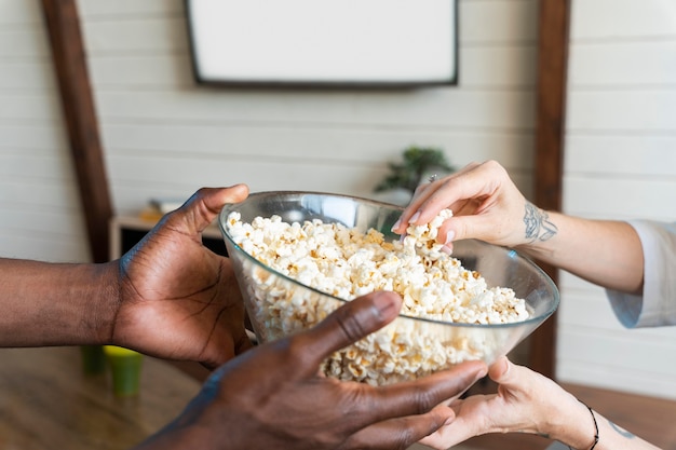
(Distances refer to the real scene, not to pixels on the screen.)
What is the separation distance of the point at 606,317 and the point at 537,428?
1.24m

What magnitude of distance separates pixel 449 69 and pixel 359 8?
1.11 feet

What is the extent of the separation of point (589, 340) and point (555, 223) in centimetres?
109

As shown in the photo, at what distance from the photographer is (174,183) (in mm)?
2809

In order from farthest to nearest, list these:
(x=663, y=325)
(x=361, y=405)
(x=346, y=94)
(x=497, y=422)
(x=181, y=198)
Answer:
(x=181, y=198), (x=346, y=94), (x=663, y=325), (x=497, y=422), (x=361, y=405)

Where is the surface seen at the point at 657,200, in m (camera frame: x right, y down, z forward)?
(0.89, -0.07, 1.98)

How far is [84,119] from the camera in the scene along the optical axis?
288cm

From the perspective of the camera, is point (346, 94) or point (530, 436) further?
point (346, 94)

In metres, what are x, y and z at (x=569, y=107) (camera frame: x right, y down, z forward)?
(0.65, -0.33, 2.00)

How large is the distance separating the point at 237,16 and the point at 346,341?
1916mm

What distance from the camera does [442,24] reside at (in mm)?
2072

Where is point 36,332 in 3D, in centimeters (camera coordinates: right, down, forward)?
(-44, 16, 104)

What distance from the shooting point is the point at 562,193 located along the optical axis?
2.05 meters

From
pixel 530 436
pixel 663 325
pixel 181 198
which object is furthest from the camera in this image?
pixel 181 198

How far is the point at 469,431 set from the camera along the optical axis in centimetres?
100

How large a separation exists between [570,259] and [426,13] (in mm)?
1040

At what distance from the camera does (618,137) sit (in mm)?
1979

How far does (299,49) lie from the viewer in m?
2.30

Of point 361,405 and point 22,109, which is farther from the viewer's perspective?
point 22,109

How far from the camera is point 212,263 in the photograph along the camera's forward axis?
41.2 inches

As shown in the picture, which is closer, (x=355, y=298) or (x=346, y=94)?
(x=355, y=298)

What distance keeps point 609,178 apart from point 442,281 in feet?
4.43

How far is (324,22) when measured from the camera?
87.7 inches
